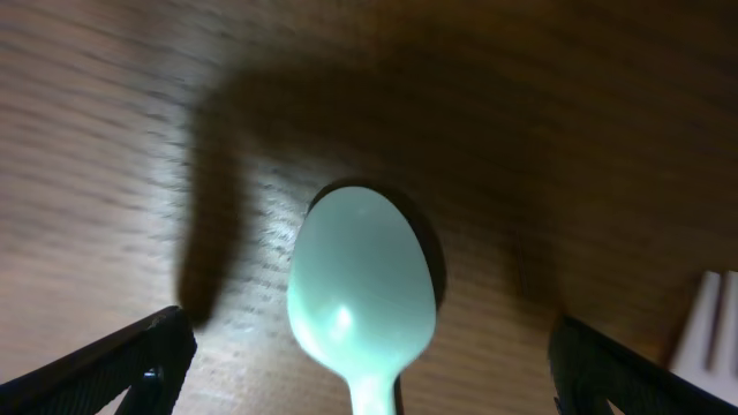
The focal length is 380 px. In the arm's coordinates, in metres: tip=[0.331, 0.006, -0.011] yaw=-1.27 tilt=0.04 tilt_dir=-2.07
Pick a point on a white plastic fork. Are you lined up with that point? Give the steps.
White plastic fork: pixel (713, 376)
Spot straight below the gripper: (364, 343)
Gap right in the picture ≈ 0.087 m
Gap up in the picture ≈ -0.006 m
Picture right, in the arm's axes = (cos(yaw), sin(yaw)) = (cos(-1.27), sin(-1.27)) = (0.296, -0.955)
Picture up, in the arm's axes = (-sin(yaw), cos(yaw)) = (0.955, 0.296)
Move = gap right × picture right + gap up × picture up = 0.087 × (0.296, -0.955) + (-0.006) × (0.955, 0.296) = (0.020, -0.085) m
Target = tip + move = (0.331, 0.006) + (0.020, -0.085) = (0.351, -0.079) m
Length of the move = √(0.020² + (-0.085)²) = 0.087 m
Lined up (within 0.02 m)? 0.087 ≥ 0.02, so no
